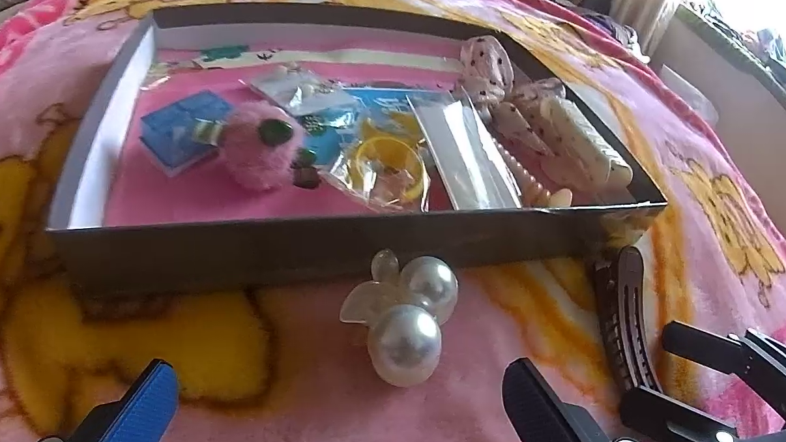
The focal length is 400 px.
- False or true: from the camera, it is false that the pink pompom is right of the pearl hair clip? Answer in JSON.
- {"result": "true"}
- Mirror the photo across its vertical centre line. From the pearl hair clip, which way is the pink pompom now, right or left? Answer in JSON.
- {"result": "right"}
